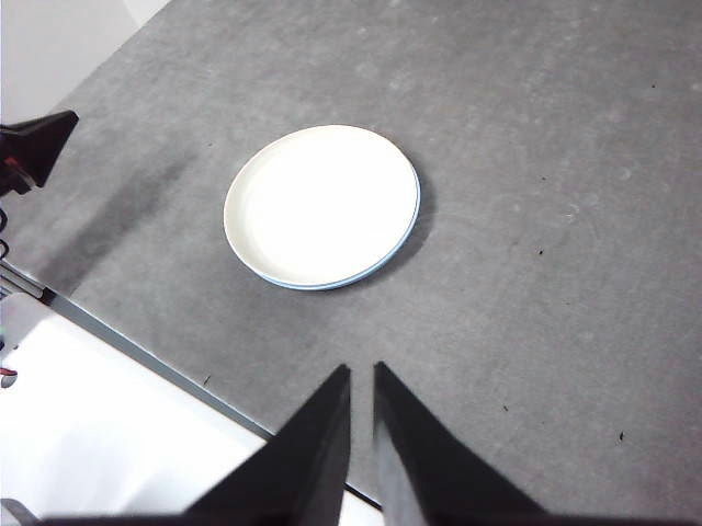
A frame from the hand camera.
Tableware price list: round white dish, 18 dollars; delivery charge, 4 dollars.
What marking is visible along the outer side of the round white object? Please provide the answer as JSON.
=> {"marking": "a thin band along the outer edge", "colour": "blue"}
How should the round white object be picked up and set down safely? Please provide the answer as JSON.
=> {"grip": "hold it securely by the rim", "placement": "lower it gently and keep it level", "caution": "avoid dropping or knocking it"}
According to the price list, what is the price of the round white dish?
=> The round white dish costs 18 dollars.
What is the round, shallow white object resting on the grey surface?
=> A plate
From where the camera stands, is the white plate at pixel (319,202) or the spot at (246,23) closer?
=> Depth-wise, of the white plate at pixel (319,202) and the spot at (246,23), the nearer is the white plate at pixel (319,202).
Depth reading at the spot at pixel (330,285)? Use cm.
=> The camera's distance to the spot at pixel (330,285) comes out to 46.3 centimetres.
